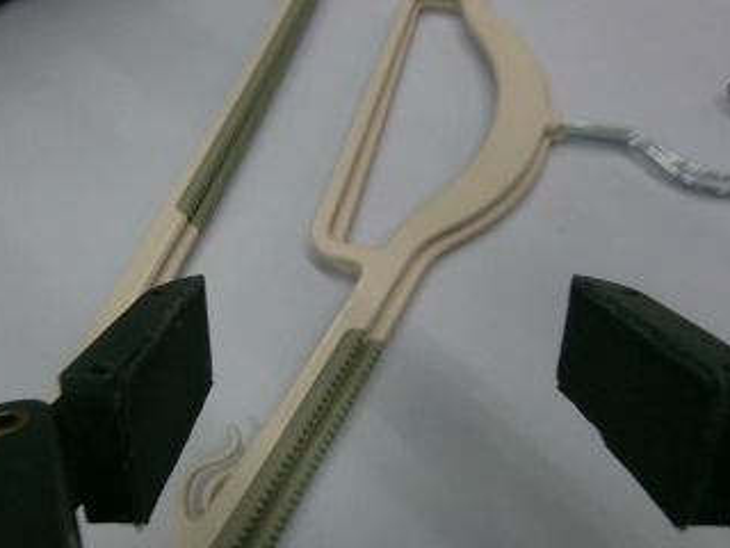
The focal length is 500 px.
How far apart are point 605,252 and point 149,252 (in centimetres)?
15.8

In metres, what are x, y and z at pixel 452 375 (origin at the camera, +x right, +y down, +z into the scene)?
(0.026, 0.030, 0.150)

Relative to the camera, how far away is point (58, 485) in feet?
0.166

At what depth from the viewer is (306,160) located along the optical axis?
0.195 metres

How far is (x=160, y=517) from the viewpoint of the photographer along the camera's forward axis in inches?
5.26

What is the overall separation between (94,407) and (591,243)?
0.158 meters

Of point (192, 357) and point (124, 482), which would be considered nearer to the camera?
point (124, 482)

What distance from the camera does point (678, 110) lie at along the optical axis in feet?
0.652

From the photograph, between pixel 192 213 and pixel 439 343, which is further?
pixel 192 213

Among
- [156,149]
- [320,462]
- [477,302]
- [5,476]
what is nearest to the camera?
[5,476]

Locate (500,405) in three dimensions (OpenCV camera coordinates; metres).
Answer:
(0.039, 0.038, 0.145)

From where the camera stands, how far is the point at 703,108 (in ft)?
0.651

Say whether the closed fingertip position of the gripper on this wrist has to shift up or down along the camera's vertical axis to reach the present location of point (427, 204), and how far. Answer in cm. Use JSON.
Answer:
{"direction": "up", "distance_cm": 3.1}

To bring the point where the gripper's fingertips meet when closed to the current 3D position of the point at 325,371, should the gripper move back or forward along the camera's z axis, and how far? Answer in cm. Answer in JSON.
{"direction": "forward", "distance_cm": 3.5}

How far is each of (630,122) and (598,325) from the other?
0.143 m

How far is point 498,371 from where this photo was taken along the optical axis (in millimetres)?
151

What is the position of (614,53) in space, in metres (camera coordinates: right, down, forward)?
(0.107, -0.095, 0.217)

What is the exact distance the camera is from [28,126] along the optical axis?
21.3 centimetres

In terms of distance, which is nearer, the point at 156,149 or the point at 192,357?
the point at 192,357

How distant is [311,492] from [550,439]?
68 millimetres

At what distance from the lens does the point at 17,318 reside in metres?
0.166

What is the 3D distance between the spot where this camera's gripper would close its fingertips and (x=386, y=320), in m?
0.045

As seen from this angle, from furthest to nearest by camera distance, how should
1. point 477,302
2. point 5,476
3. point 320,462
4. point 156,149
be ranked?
1. point 156,149
2. point 477,302
3. point 320,462
4. point 5,476

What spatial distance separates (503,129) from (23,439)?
7.14 inches

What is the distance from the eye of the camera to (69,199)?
0.191 m

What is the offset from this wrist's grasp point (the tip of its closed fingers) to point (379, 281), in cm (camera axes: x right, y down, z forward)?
(0.1, -0.4, 5.0)

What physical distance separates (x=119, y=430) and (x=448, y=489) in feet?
0.319
